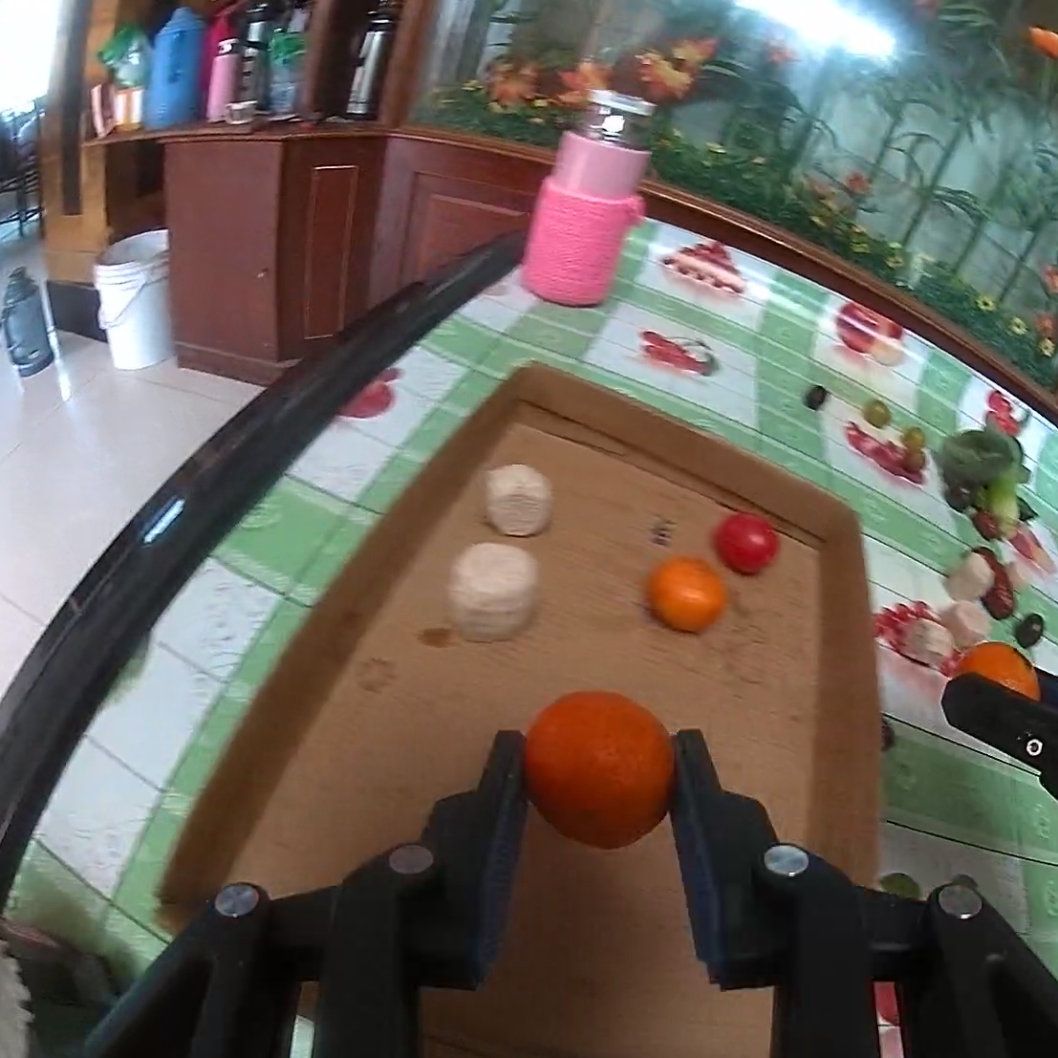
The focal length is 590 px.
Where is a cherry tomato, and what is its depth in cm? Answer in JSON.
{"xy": [744, 538], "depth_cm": 27.6}
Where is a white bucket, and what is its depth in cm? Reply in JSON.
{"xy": [139, 301], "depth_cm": 112.2}
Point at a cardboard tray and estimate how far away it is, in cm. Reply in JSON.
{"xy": [595, 1013], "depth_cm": 15.1}
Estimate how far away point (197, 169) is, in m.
0.87
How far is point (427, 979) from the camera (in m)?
0.06
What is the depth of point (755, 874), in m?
0.07
